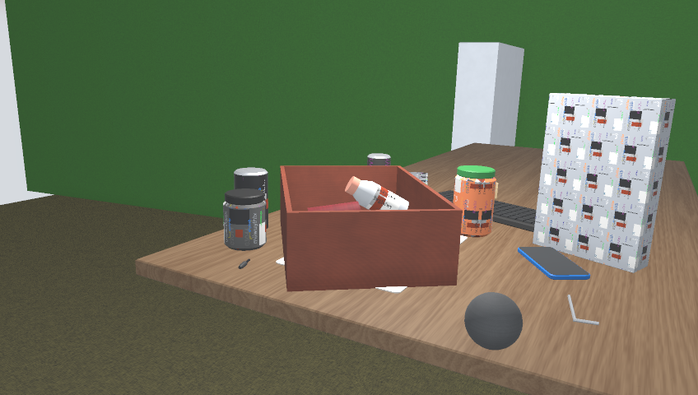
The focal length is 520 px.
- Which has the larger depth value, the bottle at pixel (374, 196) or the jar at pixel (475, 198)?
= jar
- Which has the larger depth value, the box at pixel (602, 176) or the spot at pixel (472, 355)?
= box at pixel (602, 176)
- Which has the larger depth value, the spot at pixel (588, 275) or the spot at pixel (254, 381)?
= spot at pixel (254, 381)
